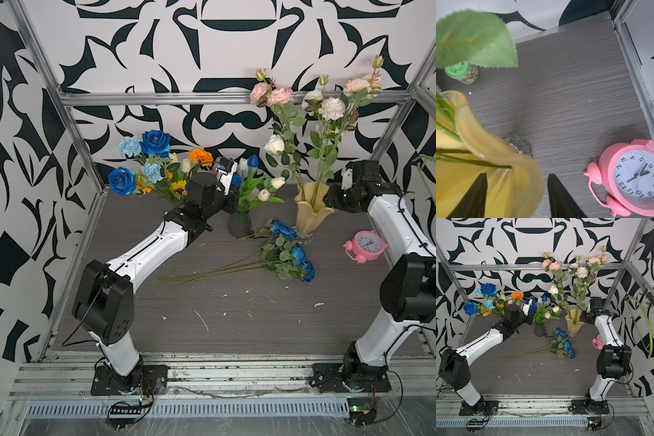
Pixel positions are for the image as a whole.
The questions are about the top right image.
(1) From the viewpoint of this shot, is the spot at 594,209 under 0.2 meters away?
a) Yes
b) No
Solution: b
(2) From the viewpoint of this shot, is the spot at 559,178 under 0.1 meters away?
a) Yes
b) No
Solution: b
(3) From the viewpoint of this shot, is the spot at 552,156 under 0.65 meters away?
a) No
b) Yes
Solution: b
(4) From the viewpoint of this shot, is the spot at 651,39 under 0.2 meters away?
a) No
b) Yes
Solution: a
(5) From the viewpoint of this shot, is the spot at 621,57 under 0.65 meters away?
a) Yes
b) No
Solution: a
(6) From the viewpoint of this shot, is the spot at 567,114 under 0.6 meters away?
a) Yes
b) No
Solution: a
